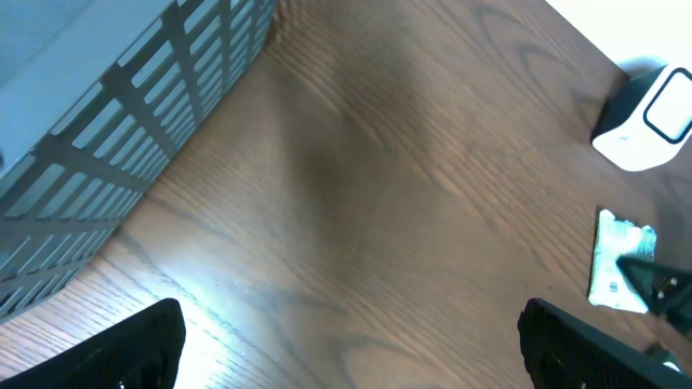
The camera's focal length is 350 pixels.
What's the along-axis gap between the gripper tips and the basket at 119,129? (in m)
0.111m
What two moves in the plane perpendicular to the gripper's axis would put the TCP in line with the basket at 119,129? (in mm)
Left 121mm, up 22mm
